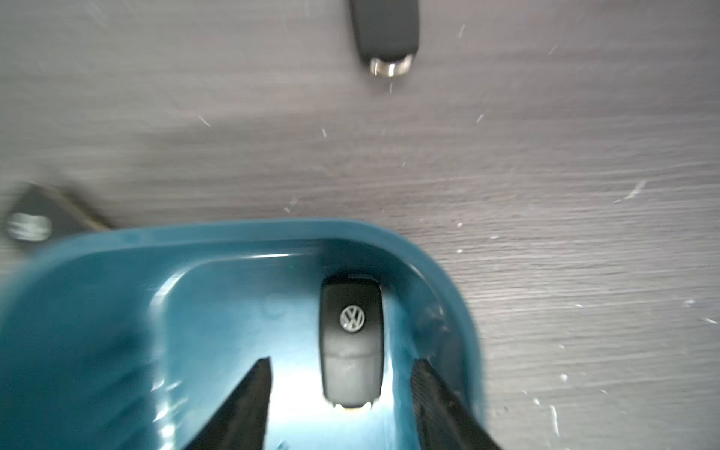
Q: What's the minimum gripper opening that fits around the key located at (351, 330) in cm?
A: 3.1 centimeters.
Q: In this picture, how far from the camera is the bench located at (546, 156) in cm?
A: 14.8 centimeters.
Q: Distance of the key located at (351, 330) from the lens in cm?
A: 12.2 centimeters.
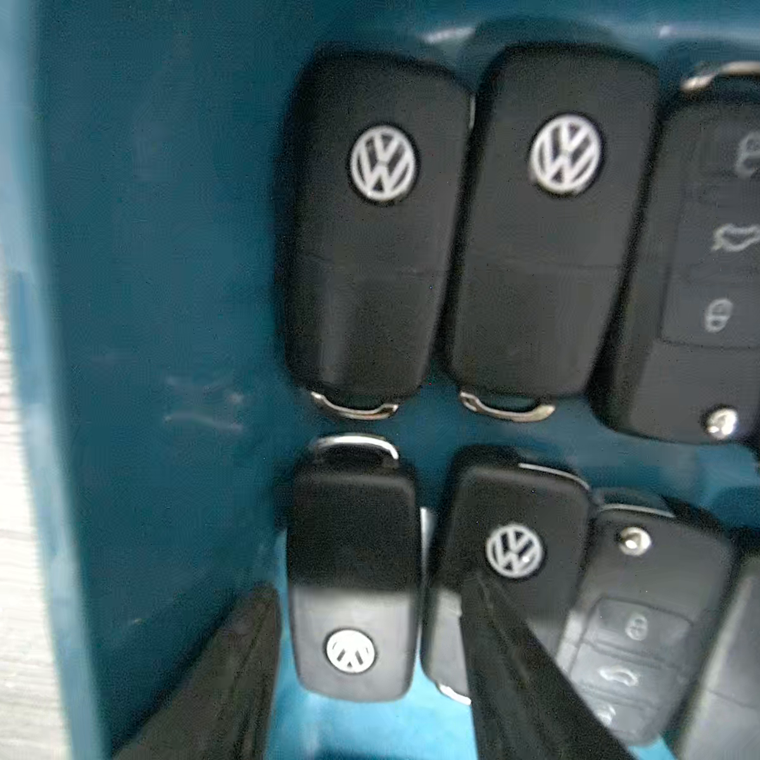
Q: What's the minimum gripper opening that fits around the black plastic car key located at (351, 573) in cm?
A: 3.4 centimeters.
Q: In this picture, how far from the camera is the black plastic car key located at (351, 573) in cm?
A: 10.5 centimeters.
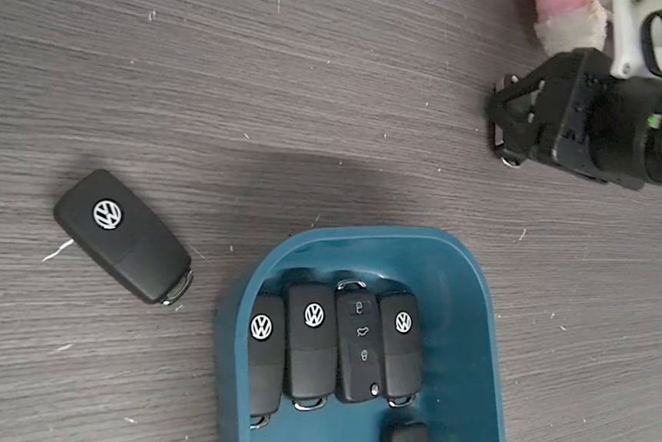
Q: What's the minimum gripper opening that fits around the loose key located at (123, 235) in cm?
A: 3.5 centimeters.
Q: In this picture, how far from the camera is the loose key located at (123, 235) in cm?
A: 24.8 centimeters.
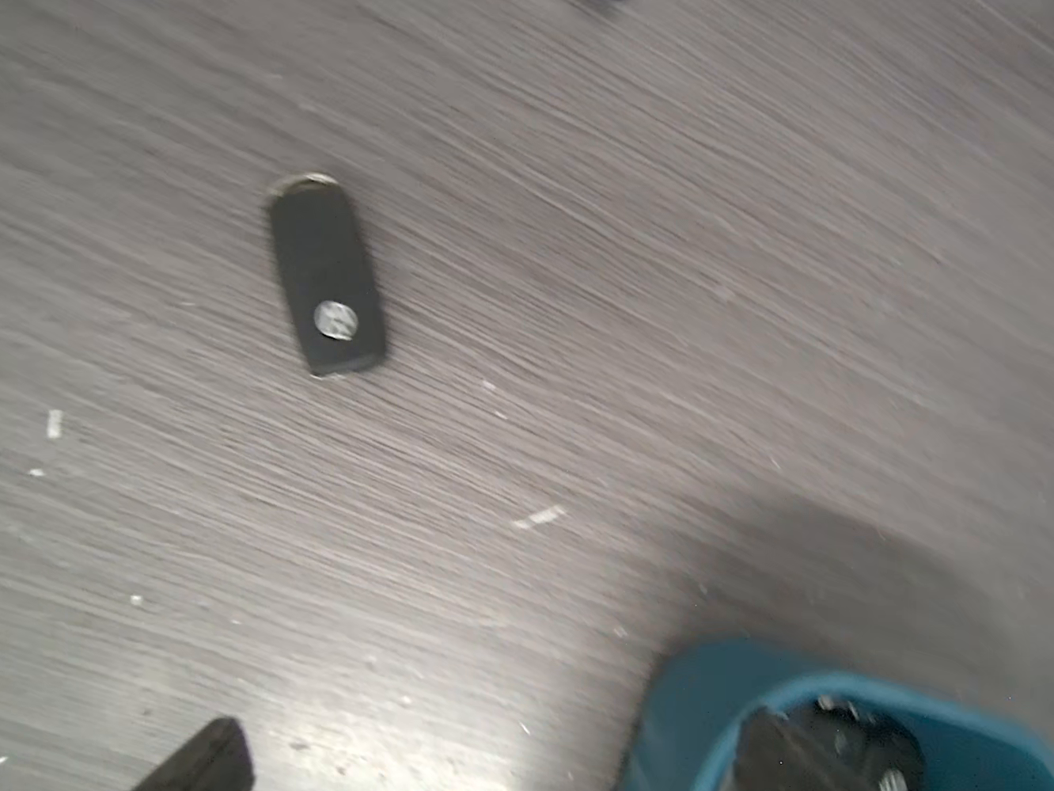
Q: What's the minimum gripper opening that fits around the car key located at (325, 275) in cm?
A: 3.5 centimeters.
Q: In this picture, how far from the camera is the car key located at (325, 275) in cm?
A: 19.1 centimeters.
